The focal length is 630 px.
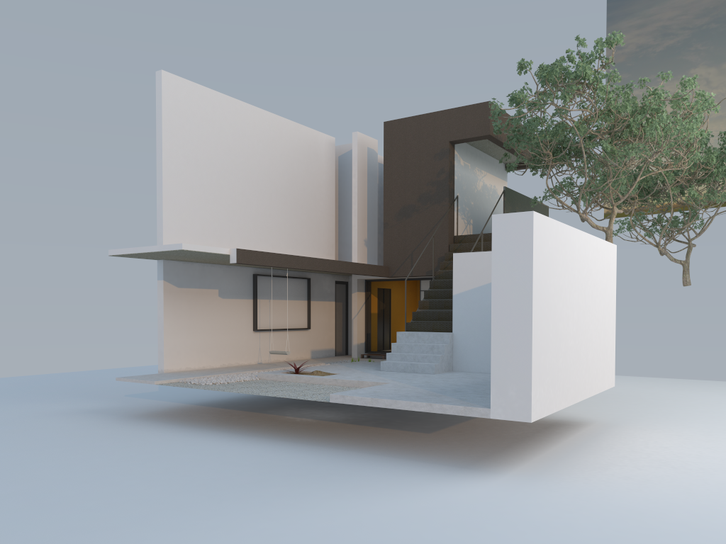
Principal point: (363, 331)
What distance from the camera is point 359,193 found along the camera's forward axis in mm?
16112

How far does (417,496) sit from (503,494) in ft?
2.96

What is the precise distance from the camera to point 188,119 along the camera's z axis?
12.5m

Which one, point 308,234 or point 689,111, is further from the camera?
point 308,234

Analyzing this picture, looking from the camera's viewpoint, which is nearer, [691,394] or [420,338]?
[420,338]

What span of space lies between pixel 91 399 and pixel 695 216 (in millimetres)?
15736

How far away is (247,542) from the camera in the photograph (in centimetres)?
509

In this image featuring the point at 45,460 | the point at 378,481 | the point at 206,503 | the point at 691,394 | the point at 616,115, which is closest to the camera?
the point at 206,503

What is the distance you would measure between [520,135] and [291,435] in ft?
24.3

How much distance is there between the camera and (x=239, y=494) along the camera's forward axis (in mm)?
6410

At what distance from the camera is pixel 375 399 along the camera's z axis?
8.15 meters

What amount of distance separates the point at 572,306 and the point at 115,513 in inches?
236

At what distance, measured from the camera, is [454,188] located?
47.5ft

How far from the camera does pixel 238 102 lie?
44.7 feet

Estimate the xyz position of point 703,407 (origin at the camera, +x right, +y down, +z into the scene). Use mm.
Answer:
(6740, 1515, 12384)

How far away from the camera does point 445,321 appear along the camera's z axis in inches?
491

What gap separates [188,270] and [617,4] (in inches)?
807

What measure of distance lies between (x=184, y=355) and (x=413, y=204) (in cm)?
632

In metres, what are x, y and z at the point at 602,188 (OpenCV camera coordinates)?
(4.89, -2.90, 12.74)

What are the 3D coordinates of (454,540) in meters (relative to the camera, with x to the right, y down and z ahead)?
(0.75, 1.72, 5.15)

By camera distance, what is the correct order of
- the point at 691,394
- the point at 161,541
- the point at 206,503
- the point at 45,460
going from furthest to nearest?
1. the point at 691,394
2. the point at 45,460
3. the point at 206,503
4. the point at 161,541

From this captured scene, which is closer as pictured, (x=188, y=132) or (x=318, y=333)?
(x=188, y=132)

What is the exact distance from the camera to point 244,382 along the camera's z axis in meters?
10.9
